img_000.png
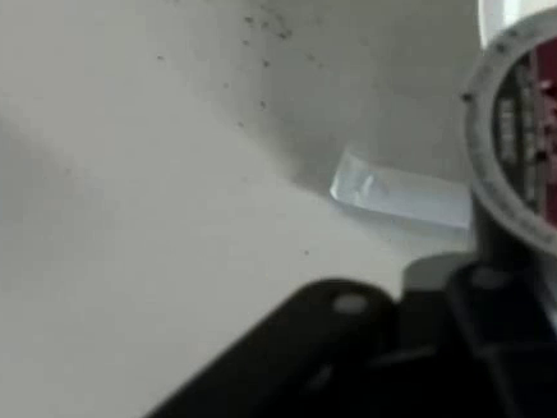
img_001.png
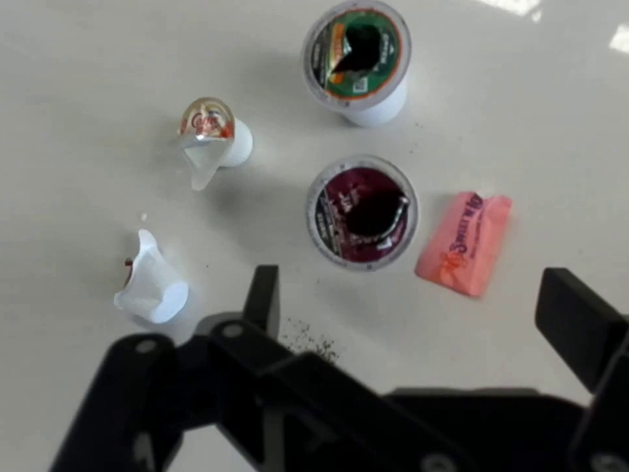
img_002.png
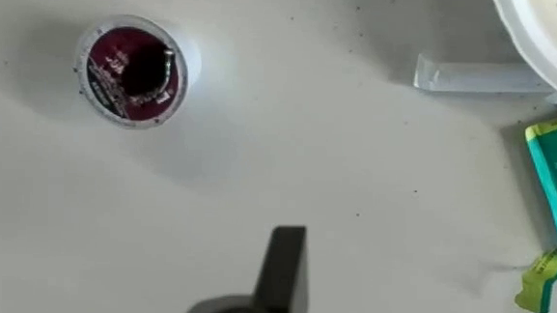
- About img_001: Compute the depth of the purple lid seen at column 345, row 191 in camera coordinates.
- That's 0.204 m.
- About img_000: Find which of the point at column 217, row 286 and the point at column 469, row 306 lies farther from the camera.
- It would be the point at column 217, row 286.
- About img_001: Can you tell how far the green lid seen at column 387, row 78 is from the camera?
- Maybe 0.203 m.
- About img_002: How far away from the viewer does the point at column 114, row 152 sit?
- About 0.379 m from the camera.
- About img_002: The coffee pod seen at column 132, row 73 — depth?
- Depth: 0.321 m.
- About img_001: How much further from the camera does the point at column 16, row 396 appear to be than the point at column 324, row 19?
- It's 0.087 m deeper.
